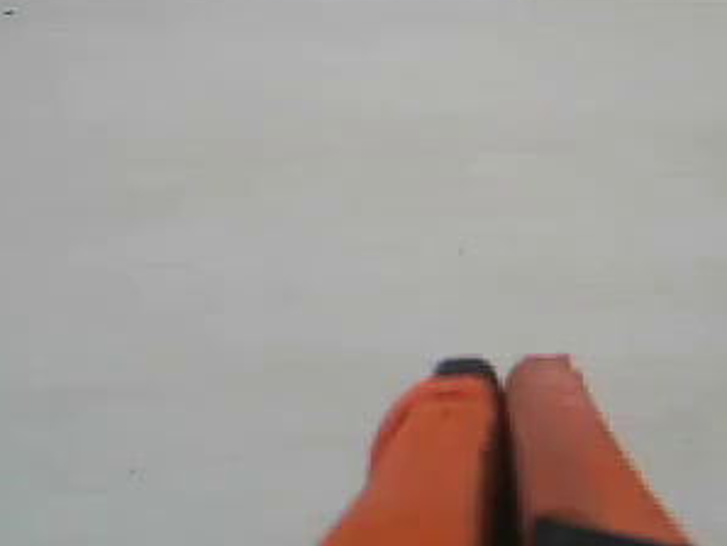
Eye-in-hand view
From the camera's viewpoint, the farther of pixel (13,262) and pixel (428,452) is pixel (13,262).
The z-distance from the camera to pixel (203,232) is 48.1 cm.
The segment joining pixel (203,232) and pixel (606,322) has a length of 16.1 cm.
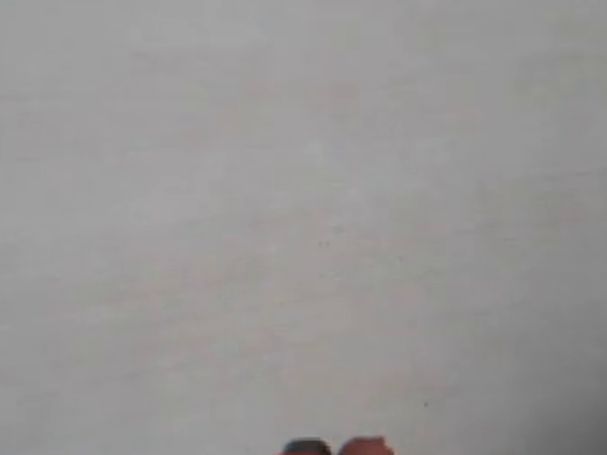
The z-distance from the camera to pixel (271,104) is 28.2 cm.
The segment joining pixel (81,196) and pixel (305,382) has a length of 8.4 cm.
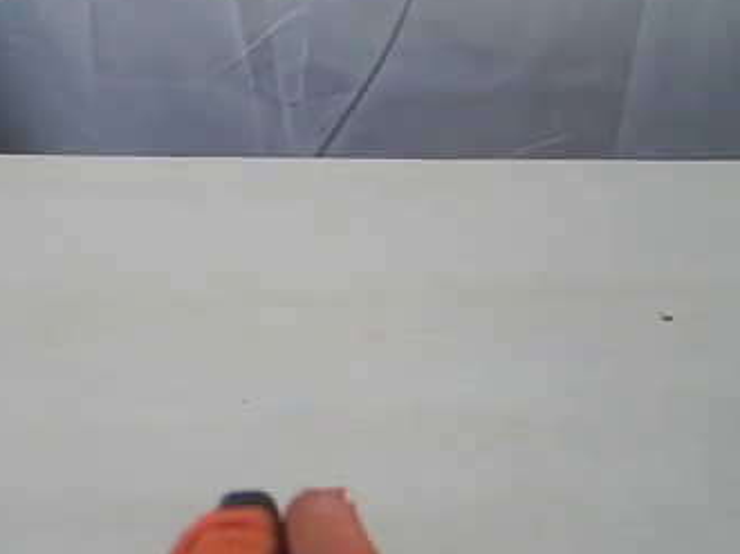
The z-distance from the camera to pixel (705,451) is 46.7 cm.
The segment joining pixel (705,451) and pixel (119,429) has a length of 23.9 cm.
